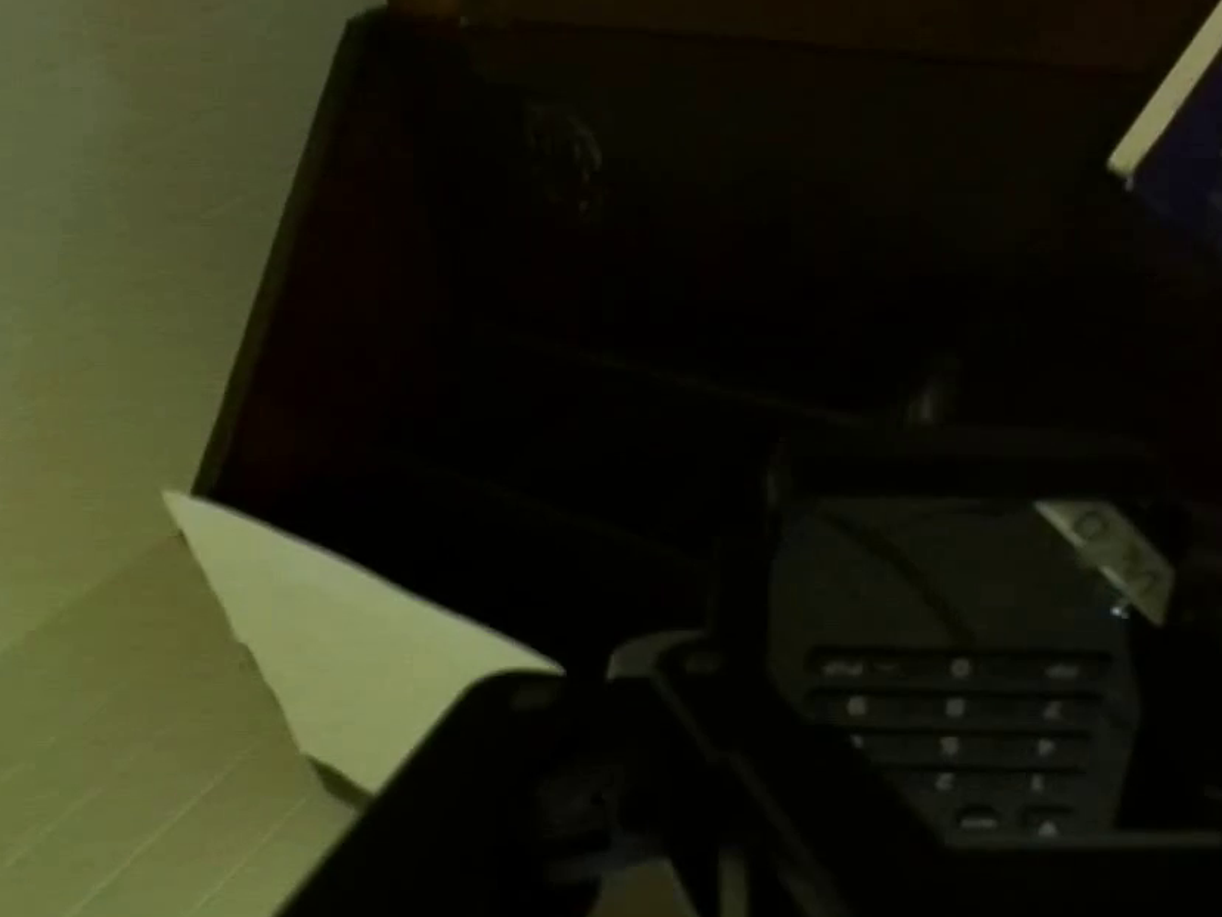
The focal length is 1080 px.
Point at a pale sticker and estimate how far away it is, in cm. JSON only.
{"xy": [1109, 554], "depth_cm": 15.8}
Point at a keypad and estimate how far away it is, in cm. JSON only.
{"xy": [957, 744], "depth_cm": 15.9}
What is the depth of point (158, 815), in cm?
83.2
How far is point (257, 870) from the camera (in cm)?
78.4
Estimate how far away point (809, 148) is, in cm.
56.3
